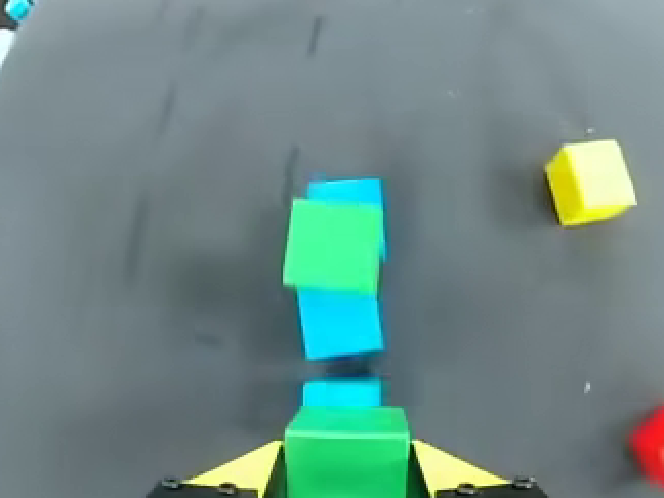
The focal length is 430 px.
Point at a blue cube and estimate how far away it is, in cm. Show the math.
Location: (341, 320)
Edge pixels: (303, 325), (380, 316)
Span in pixels = √((380 − 303)² + (325 − 316)²) = 78 px
True span ≈ 3.1 cm
Depth = focal length × true span / span in pixels = 430 × 3.1 / 78 = 17.1 cm
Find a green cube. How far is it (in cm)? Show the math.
Location: (333, 249)
Edge pixels: (287, 242), (379, 250)
Span in pixels = √((379 − 287)² + (250 − 242)²) = 92 px
True span ≈ 3.2 cm
Depth = focal length × true span / span in pixels = 430 × 3.2 / 92 = 15.0 cm
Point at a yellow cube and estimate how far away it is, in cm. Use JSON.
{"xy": [587, 173], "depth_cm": 16.5}
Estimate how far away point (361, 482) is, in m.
0.099
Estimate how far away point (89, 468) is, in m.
0.205
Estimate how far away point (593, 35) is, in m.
0.204
